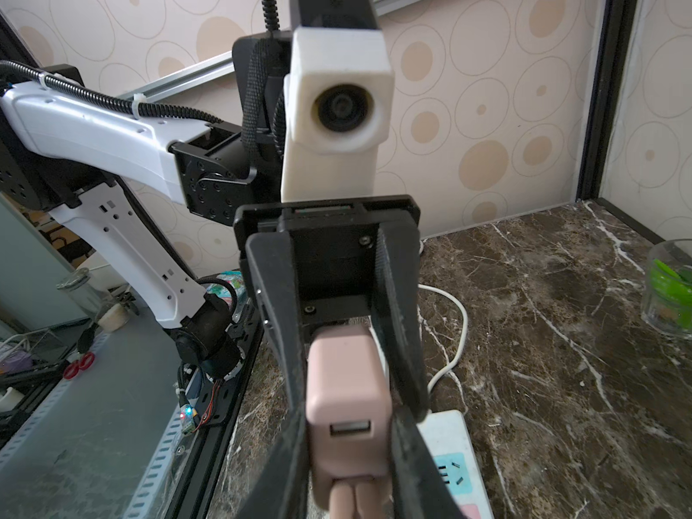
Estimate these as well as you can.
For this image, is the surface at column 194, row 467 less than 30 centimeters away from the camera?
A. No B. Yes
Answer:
A. No
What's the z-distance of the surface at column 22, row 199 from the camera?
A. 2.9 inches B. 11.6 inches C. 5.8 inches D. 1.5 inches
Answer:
B. 11.6 inches
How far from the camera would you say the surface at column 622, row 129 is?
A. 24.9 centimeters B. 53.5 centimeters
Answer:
B. 53.5 centimeters
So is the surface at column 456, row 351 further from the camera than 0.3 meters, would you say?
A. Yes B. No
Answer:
A. Yes
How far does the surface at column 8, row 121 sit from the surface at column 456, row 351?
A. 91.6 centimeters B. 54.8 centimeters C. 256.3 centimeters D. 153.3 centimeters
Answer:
B. 54.8 centimeters
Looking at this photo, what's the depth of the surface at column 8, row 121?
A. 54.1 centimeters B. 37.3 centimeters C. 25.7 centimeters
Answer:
C. 25.7 centimeters
